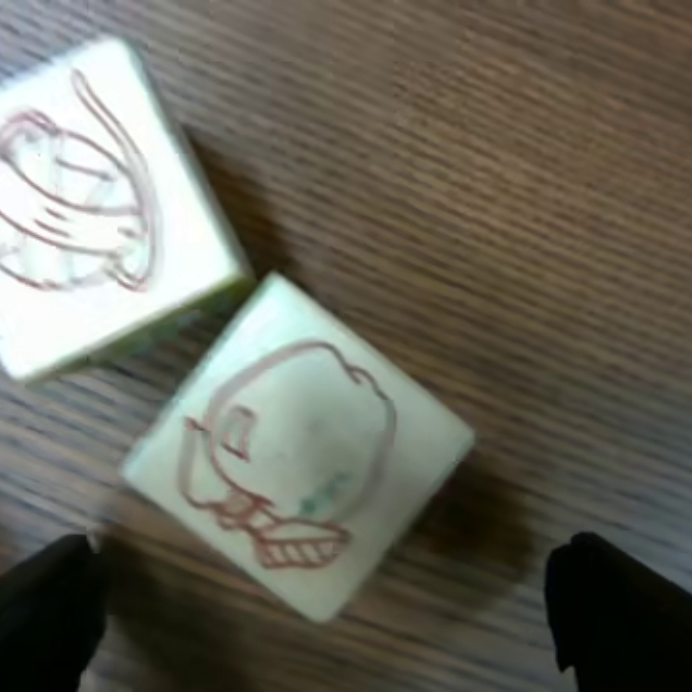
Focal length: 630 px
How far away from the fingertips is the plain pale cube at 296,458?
3.2 cm
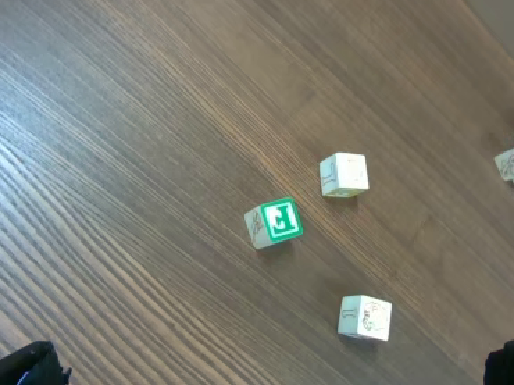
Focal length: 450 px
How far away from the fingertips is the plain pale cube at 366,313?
26.6 cm
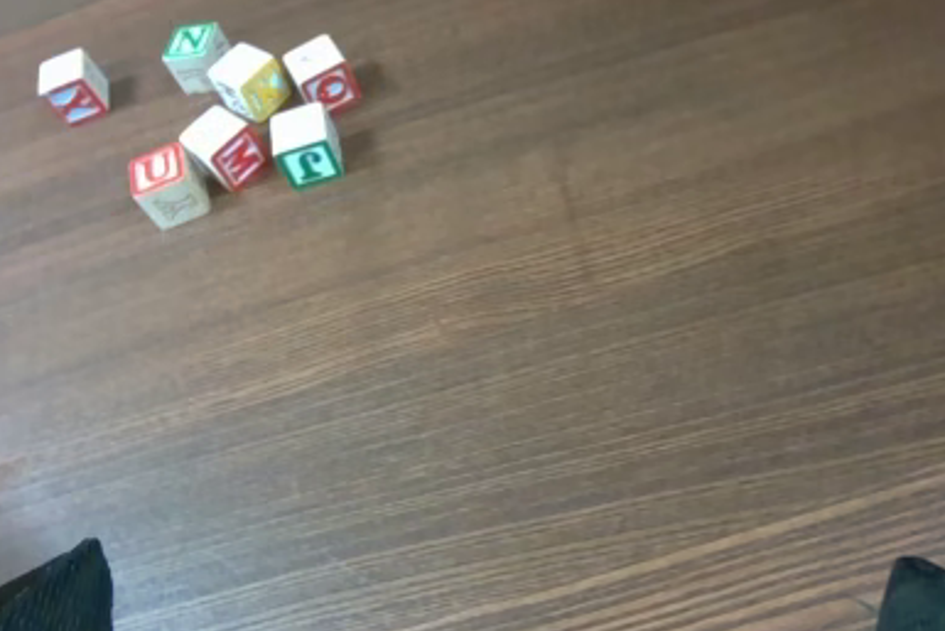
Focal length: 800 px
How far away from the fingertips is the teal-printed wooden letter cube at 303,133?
36.8 cm
